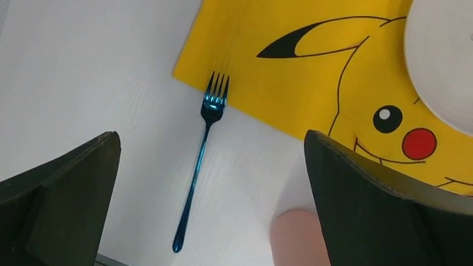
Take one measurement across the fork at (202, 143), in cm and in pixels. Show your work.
Actual size ≈ 20.7 cm
Endpoints: (172, 249), (222, 75)
Size in pixels = √((222 - 172)² + (249 - 75)²) = 181 px
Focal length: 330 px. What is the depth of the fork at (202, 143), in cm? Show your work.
Depth = focal length × actual size / size in pixels = 330 × 20.7 / 181 = 37.7 cm
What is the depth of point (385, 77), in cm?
33.1
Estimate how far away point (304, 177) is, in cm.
35.4
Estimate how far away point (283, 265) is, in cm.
28.8
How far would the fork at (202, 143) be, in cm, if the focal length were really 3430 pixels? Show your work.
Depth = focal length × actual size / size in pixels = 3430 × 20.7 / 181 = 392.3 cm
